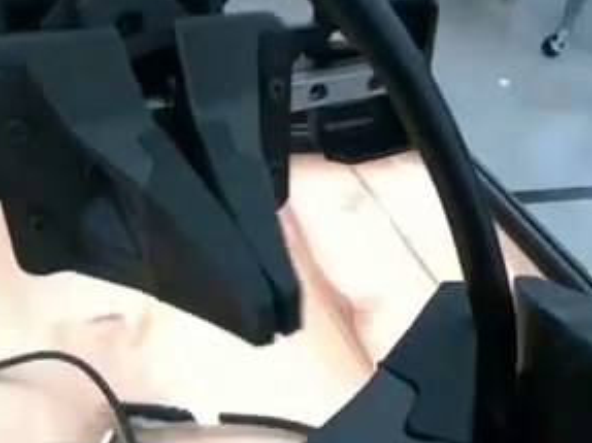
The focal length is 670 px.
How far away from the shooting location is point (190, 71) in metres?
0.151

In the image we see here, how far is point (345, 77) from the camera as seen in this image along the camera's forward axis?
21.4cm

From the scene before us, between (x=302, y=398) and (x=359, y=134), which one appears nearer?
(x=359, y=134)

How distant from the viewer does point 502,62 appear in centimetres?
304.5

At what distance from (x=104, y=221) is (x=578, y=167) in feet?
7.885

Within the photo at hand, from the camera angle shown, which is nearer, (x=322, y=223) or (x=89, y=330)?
(x=89, y=330)

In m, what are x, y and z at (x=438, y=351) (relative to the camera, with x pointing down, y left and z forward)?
(0.015, -0.016, 0.076)

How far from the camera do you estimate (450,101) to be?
260.5cm

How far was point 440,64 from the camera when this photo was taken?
9.546 feet

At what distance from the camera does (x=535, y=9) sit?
388.8cm

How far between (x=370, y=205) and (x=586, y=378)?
50.2 centimetres

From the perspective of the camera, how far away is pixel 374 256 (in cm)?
50.8

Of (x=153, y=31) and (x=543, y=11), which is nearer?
(x=153, y=31)

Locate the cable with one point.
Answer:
(473, 283)

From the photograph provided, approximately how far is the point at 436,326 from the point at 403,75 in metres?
0.033

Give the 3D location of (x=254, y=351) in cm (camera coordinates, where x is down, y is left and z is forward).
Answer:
(7.8, 2.3, 41.6)

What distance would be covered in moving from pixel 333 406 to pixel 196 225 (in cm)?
27.9

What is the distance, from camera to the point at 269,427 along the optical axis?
1.225 ft
